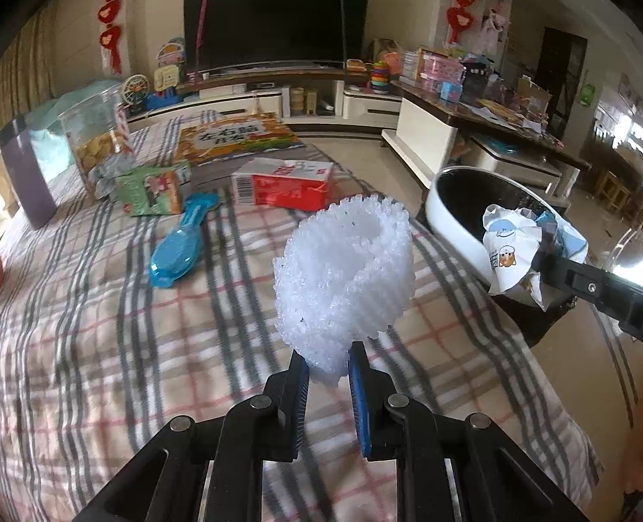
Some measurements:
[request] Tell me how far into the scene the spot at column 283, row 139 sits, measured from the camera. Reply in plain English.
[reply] Estimated at 12.4 inches.
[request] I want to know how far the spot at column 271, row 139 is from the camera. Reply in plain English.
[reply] 12.4 inches.
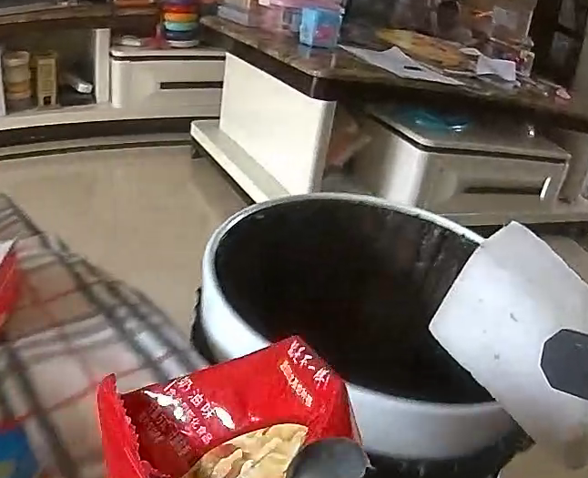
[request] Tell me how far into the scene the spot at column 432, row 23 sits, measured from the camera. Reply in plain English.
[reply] Estimated at 68.2 inches.
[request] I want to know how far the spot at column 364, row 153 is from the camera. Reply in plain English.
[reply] 57.6 inches.
